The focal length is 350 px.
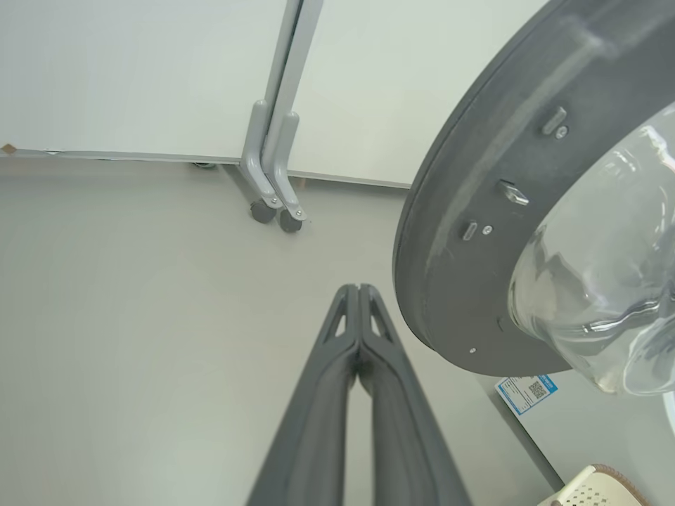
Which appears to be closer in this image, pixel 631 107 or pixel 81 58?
pixel 631 107

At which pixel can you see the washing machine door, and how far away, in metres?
[455, 281], 0.259 metres

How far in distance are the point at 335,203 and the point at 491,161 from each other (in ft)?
2.934

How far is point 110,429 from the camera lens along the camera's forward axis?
45.5cm

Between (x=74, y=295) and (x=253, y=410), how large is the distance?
0.353 meters

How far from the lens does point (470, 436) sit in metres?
0.611

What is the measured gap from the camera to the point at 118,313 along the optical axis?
0.582m

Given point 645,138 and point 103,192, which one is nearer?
point 645,138

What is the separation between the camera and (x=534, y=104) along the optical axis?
182mm

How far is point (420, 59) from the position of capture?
2.778 feet

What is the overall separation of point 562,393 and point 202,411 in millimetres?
589

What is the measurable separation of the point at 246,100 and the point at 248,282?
0.394 metres

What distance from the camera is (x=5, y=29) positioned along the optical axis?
1.652ft

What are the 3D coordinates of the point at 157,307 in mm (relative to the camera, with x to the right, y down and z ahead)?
(-314, 95, 613)

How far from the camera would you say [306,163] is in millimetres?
934

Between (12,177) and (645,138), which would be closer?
(645,138)

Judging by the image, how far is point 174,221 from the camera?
78.7 centimetres

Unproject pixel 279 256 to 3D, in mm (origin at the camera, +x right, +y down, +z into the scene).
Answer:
(-135, 9, 815)
